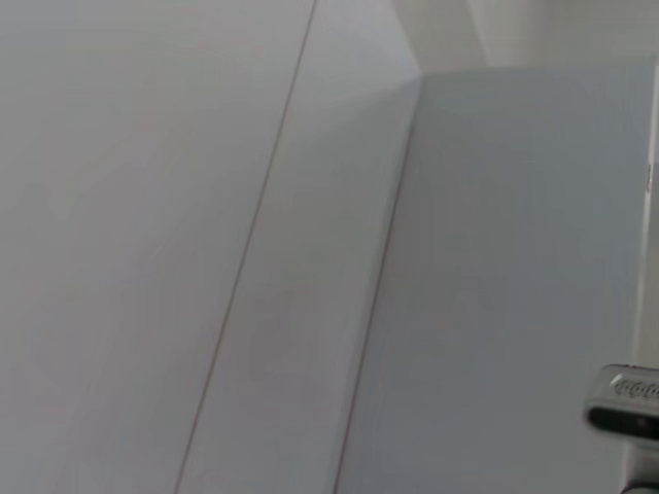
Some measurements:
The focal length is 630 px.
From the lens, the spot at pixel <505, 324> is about 92.1 centimeters away.
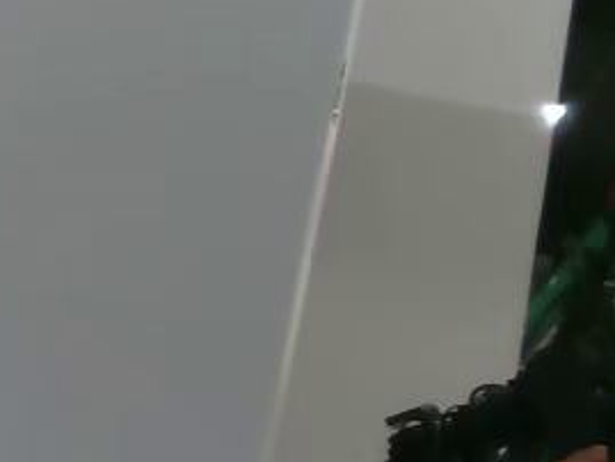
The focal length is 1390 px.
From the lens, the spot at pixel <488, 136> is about 209.4 centimeters away.
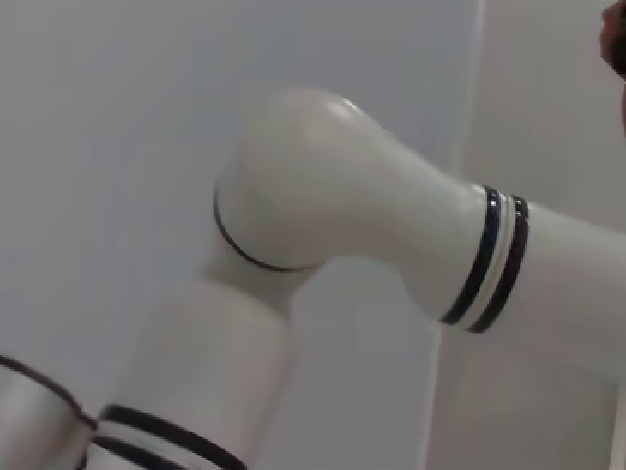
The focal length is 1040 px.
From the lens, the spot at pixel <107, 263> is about 80.8 centimeters away.
